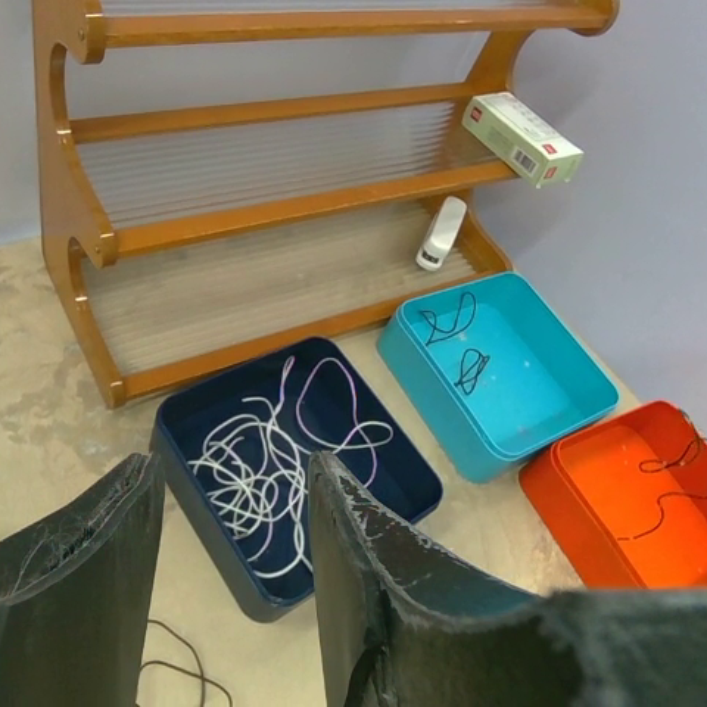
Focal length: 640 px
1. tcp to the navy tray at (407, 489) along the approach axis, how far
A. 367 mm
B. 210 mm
B
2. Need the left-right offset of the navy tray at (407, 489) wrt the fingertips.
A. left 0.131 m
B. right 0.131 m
B
